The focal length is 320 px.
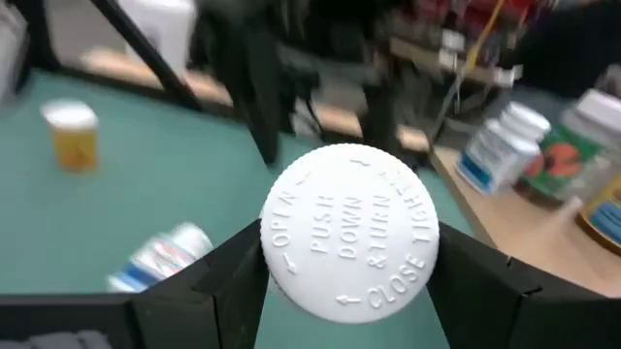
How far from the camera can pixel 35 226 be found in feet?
0.980

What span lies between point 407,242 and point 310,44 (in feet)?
0.532

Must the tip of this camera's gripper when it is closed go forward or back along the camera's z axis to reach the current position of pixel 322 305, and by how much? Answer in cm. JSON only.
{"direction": "back", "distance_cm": 2.7}

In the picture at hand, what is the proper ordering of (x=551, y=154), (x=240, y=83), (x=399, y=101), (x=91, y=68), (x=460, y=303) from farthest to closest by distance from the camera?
(x=91, y=68) > (x=551, y=154) > (x=399, y=101) > (x=240, y=83) > (x=460, y=303)

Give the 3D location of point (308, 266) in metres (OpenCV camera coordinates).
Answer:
(-0.001, 0.024, 0.085)

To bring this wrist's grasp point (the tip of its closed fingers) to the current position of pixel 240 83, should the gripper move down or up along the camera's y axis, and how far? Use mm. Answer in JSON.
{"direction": "up", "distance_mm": 77}

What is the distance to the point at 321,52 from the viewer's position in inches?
8.33

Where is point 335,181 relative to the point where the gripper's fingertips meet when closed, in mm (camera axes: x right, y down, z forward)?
(-4, -17, -17)

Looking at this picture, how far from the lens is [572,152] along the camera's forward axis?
0.982 ft

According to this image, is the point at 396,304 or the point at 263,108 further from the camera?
the point at 263,108

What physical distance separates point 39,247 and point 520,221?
0.449 m

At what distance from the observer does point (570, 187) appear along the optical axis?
1.035ft

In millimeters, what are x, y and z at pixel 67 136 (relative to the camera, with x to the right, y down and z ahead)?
(-265, -43, 337)

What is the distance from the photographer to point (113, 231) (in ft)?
1.051

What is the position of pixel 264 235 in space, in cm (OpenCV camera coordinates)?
(-1.3, 1.7, 8.9)

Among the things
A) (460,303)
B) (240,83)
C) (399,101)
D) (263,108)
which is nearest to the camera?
(460,303)

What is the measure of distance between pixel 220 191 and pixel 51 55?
1.084 ft

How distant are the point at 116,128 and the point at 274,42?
371 mm

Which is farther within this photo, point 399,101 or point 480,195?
point 480,195

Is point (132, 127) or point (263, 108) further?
point (132, 127)

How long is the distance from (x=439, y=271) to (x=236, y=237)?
0.187ft

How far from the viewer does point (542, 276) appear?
0.064 m

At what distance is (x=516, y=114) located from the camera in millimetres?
285

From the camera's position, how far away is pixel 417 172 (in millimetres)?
615

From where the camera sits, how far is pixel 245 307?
0.076 meters

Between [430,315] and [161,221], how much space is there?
1.065 feet

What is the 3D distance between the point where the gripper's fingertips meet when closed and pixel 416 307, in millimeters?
310
